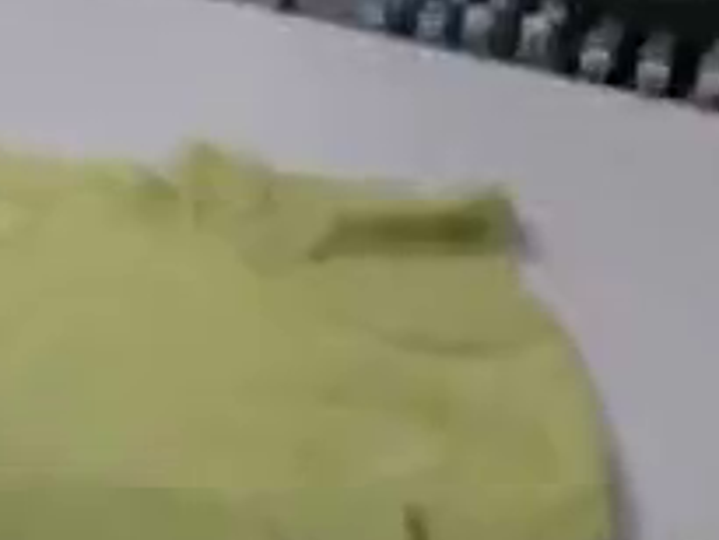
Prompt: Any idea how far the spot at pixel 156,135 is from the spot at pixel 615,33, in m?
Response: 1.073 meters

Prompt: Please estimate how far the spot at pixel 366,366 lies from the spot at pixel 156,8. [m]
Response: 0.385 meters

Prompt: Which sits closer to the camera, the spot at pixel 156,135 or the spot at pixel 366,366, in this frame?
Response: the spot at pixel 366,366

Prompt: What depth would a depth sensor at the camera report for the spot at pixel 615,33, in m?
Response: 1.516 meters

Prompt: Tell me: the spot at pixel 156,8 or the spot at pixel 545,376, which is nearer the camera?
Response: the spot at pixel 545,376

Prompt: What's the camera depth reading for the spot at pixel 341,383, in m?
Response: 0.398 meters

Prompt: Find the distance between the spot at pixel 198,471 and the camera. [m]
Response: 0.352 meters

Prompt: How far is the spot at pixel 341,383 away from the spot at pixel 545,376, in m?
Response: 0.073 meters

